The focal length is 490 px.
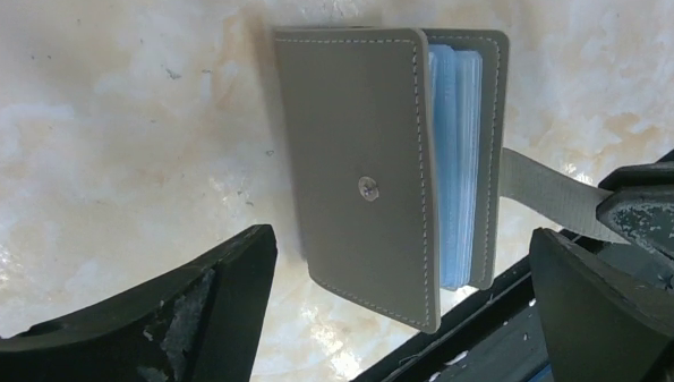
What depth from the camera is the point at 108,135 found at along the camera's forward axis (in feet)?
0.590

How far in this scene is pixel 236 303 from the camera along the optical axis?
0.120 metres

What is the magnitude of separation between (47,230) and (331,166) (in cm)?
10.2

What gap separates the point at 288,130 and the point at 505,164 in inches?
3.36

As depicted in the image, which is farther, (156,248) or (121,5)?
(156,248)

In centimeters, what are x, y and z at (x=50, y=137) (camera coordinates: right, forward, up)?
(-9.4, 17.5, 1.8)

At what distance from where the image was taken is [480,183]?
0.173 meters

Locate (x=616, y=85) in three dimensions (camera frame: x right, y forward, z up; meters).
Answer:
(0.158, 0.256, 0.059)

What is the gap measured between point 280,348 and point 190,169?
99 mm

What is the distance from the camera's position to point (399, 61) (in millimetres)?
141

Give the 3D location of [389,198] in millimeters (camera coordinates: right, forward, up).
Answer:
(18, 165, -3)

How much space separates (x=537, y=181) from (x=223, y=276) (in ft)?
0.361

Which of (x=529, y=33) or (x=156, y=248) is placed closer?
(x=156, y=248)

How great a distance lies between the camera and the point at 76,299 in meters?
0.198

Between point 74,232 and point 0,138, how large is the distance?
0.039m

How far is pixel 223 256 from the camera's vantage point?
0.118 meters

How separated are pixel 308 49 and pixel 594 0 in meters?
0.160

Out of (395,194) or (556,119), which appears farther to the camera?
(556,119)

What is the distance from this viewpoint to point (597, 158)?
0.271m

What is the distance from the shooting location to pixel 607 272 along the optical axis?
10.1 cm

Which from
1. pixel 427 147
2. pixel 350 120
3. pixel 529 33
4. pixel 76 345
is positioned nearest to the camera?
pixel 76 345

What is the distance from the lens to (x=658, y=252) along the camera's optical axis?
0.139m

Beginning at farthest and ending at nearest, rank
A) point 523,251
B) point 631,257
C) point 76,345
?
point 631,257, point 523,251, point 76,345
